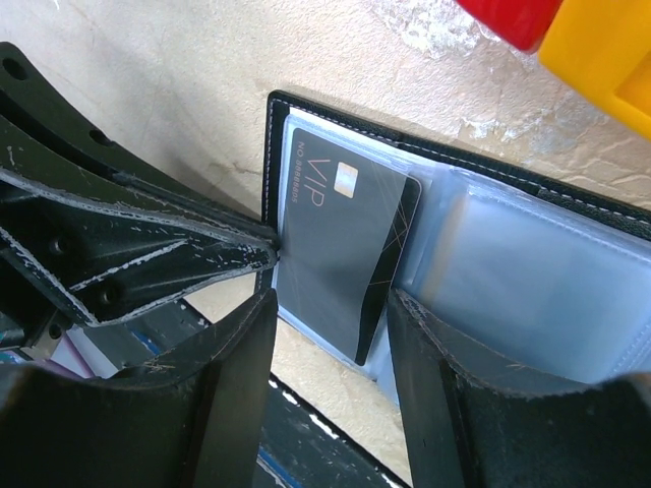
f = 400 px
Distance from the fingertips to the dark grey VIP card @ (x=349, y=205): thirty-five millimetres.
The off-center distance of the yellow bin @ (x=595, y=46) from the gripper centerline is forty-three millimetres to the right.
